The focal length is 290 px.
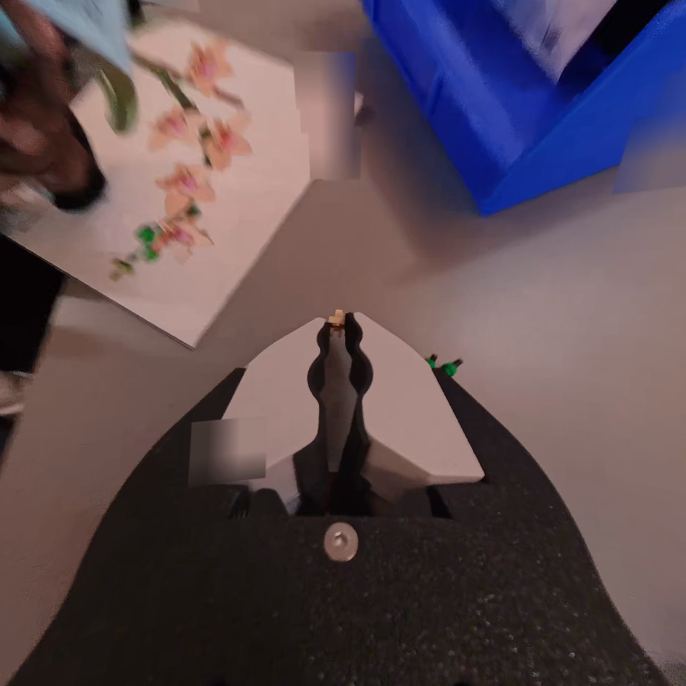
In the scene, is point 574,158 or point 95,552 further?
point 574,158

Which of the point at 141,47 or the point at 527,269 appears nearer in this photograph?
the point at 527,269

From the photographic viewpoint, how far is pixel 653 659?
124 millimetres

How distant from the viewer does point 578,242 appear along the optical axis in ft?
0.567

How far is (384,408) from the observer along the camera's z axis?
8.0cm

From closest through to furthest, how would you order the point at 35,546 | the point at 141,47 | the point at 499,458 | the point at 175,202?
the point at 499,458 < the point at 35,546 < the point at 175,202 < the point at 141,47

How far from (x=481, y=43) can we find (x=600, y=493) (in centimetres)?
29.3

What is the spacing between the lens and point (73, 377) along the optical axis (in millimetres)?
157

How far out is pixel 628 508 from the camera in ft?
0.455

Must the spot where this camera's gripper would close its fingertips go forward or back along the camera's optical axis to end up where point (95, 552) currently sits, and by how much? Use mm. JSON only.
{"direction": "back", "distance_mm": 92}

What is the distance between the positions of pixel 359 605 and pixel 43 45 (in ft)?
0.666

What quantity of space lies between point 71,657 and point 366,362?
0.267ft

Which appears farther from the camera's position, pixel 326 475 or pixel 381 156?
pixel 381 156

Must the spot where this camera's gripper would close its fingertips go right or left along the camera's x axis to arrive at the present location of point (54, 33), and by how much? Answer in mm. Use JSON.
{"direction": "left", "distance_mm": 109}

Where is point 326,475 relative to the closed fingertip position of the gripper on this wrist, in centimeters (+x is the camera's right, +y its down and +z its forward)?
(-0.7, 7.7, 0.1)

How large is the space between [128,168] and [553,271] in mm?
274

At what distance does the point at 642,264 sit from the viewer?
0.169 meters

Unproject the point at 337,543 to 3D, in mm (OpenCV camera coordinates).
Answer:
(-1, 36, 52)

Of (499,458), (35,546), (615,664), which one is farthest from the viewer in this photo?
(35,546)

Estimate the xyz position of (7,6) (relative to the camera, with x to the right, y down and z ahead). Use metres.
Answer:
(-0.118, -0.118, 0.101)

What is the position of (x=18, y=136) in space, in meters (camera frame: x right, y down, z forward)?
(-0.126, -0.080, 0.111)

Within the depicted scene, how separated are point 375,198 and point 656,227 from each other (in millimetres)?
170

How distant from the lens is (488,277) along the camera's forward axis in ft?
0.553

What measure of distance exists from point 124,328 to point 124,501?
13.8 centimetres

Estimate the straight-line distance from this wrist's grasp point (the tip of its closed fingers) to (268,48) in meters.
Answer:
0.223

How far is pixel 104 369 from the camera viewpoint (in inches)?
6.23

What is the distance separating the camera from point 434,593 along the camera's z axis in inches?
1.72
